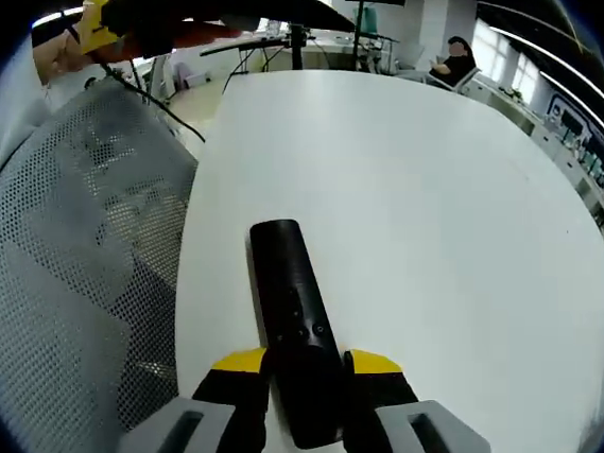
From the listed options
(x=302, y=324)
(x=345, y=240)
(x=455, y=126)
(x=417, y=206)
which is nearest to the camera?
(x=302, y=324)

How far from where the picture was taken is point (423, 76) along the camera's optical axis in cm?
147.7

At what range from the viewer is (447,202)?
0.21 m

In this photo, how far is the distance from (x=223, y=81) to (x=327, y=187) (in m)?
3.87

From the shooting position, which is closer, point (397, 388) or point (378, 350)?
point (397, 388)

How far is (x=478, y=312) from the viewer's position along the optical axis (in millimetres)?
131

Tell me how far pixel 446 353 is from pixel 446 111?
0.54m

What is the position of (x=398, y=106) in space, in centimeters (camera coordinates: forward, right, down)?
(38.0, 19.5, -25.0)

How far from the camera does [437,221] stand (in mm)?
189

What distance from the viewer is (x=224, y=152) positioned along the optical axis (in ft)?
0.84

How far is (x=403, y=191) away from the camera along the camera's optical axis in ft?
0.70

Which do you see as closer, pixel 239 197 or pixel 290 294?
pixel 290 294

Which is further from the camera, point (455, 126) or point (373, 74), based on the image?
point (373, 74)

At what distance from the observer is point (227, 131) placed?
293 millimetres

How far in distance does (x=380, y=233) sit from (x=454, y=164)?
0.641 ft

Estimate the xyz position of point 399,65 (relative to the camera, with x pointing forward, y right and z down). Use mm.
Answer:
(1778, 1030, -1768)

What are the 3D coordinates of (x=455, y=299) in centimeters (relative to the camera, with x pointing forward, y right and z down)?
(14.0, 12.2, 5.6)

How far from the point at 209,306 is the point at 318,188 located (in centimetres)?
14.2

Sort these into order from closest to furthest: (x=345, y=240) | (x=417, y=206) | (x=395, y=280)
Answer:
(x=395, y=280), (x=345, y=240), (x=417, y=206)

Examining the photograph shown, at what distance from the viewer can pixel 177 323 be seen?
130 millimetres

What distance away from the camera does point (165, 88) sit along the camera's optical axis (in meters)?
2.44

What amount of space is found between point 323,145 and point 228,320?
0.22 m

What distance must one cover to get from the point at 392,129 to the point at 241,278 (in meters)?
0.30
